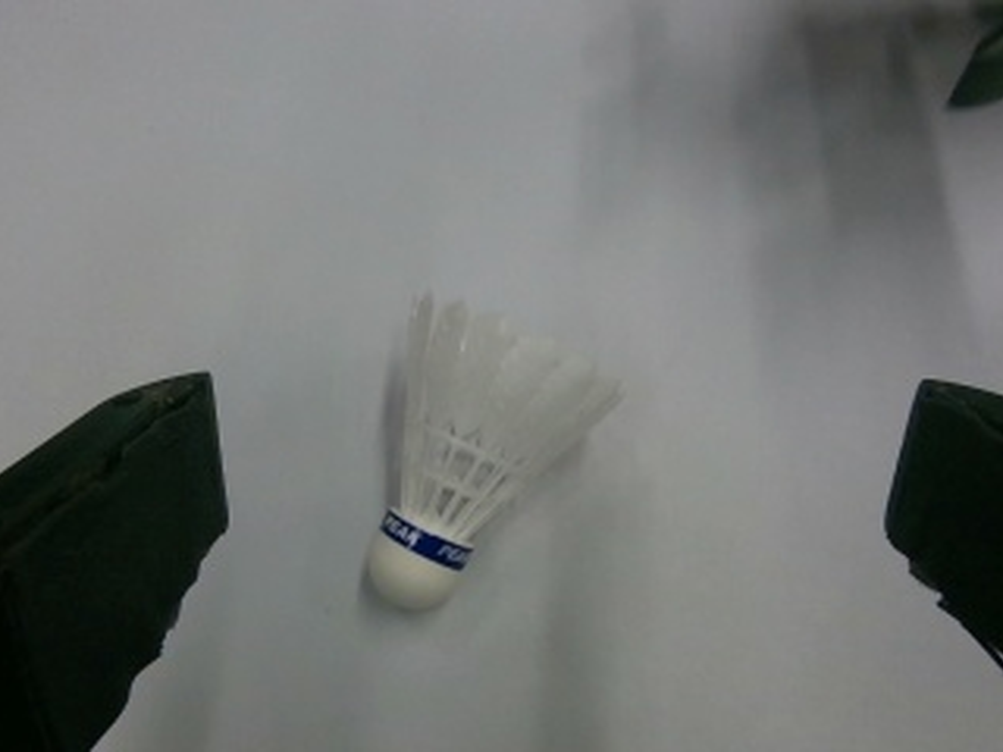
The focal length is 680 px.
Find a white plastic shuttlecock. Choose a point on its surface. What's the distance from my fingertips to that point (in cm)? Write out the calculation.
Where the fingertips would meet: at (550, 421), depth ≈ 11.4 cm
White plastic shuttlecock: at (509, 399), depth ≈ 16.9 cm
Ahead = object depth − fingertip depth = 16.9 − 11.4 = 5.5 cm
Right of the fingertips ≈ -0.5 cm
Down from the fingertips ≈ -0.2 cm
Straight-line distance = √(ahead² + right² + down²) = √(5.5² + (-0.5)² + (-0.2)²) = 5.5 cm
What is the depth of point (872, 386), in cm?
21.2
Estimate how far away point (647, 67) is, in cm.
27.8
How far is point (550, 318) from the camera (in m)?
0.231
